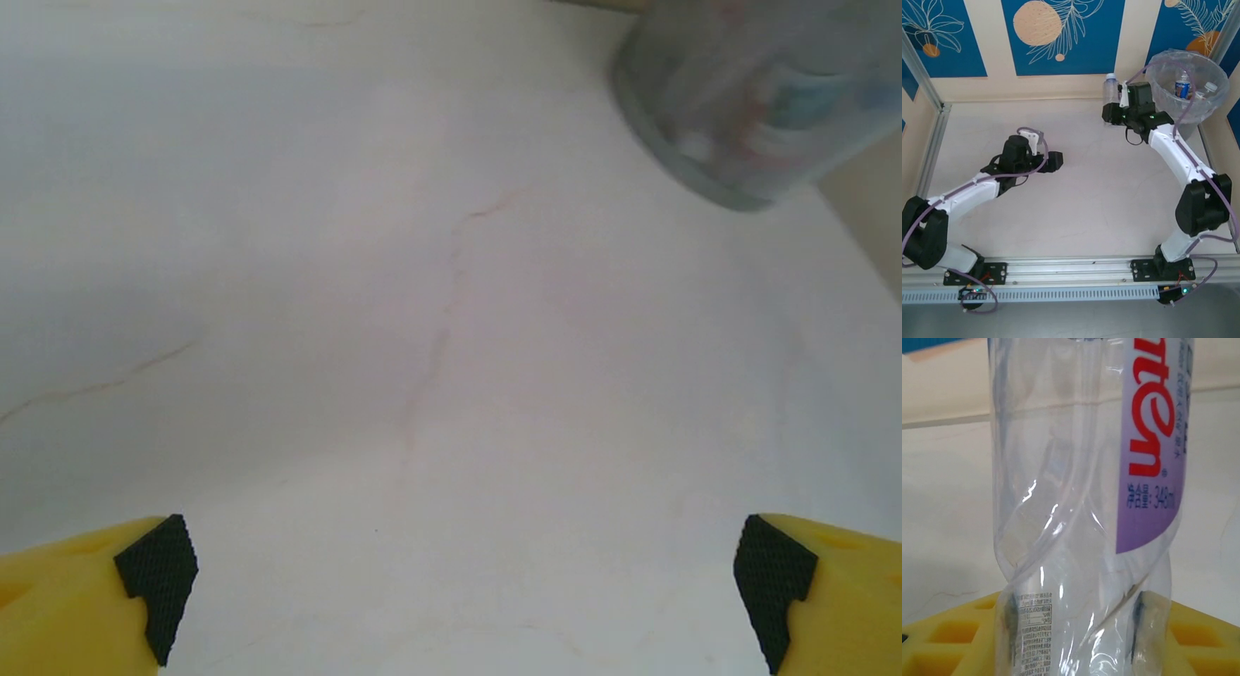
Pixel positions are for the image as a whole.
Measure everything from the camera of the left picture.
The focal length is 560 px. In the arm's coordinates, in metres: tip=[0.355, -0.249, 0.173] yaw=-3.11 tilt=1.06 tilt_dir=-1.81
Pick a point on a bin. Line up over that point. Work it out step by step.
Bin: at (677, 134)
Going straight down, the gripper lands at: (293, 617)
Offset right in the picture ≈ 0.248 m
Offset up in the picture ≈ 0.352 m
Picture right, in the arm's axes = (cos(yaw), sin(yaw)) = (cos(-3.11), sin(-3.11)) = (-1.000, -0.032)
Picture up, in the arm's axes = (-sin(yaw), cos(yaw)) = (0.032, -1.000)
Move = offset right × picture right + offset up × picture up = 0.248 × (-1.000, -0.032) + 0.352 × (0.032, -1.000) = (-0.237, -0.360) m
Goal = tip + move = (0.355, -0.249) + (-0.237, -0.360) = (0.118, -0.609) m
Length of the move = √((-0.237)² + (-0.360)²) = 0.431 m
Lined up already (within 0.02 m)? 0.431 ≥ 0.02, so no
